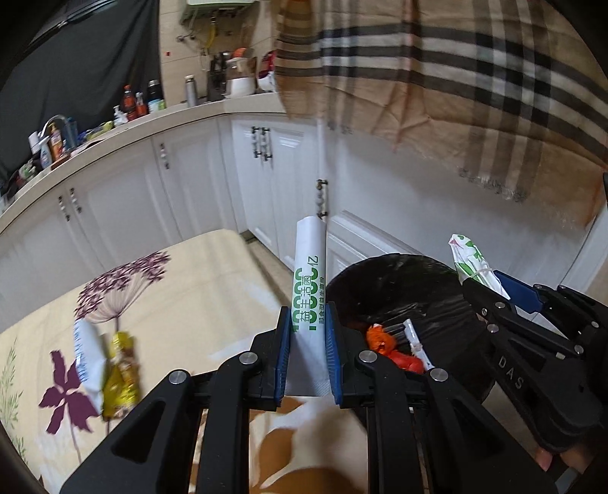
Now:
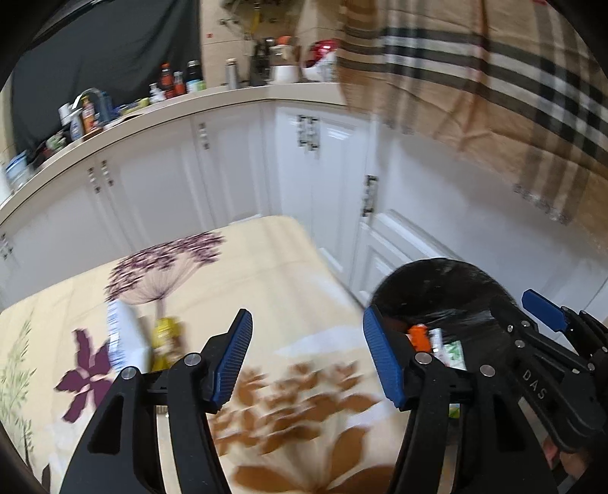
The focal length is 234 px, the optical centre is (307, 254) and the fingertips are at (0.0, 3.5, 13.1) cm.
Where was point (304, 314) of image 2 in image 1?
[235, 321]
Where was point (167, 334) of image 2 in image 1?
[118, 347]
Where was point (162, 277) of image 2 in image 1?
[119, 297]
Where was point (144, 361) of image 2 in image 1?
[102, 371]
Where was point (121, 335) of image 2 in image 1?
[83, 351]
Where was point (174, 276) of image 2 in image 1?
[129, 295]
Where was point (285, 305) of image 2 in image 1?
[219, 313]
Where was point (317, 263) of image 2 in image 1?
[252, 271]
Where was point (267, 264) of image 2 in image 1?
[206, 277]
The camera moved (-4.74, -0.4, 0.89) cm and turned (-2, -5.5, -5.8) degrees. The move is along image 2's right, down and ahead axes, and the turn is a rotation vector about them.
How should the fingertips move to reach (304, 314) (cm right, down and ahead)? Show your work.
Same point in image 1: (235, 321)
Lens distortion: too large to triangulate
Estimated depth ≈ 19.1 cm
Right of the camera = (x - centre x) × depth / focal length = (304 - 307) × 19.1 / 234 = -0.2 cm
Down from the camera = (y - centre y) × depth / focal length = (314 - 254) × 19.1 / 234 = 4.9 cm
From the fingertips = (right, down, depth) - fingertips = (-0.2, 4.9, 19.1) - (0.0, 3.5, 13.1) = (-0.2, 1.4, 6.0) cm
Would the fingertips close on that exact spot? no
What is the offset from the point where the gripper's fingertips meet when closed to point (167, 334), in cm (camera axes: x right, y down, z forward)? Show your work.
Same point in image 1: (118, 347)
Lens distortion: too large to triangulate
Estimated depth ≈ 15.3 cm
Right of the camera ≈ -11.2 cm
Down from the camera ≈ 6.4 cm
From the fingertips = (right, down, depth) - fingertips = (-11.2, 6.4, 15.3) - (0.0, 3.5, 13.1) = (-11.2, 2.9, 2.2) cm
Would the fingertips close on that exact spot? no
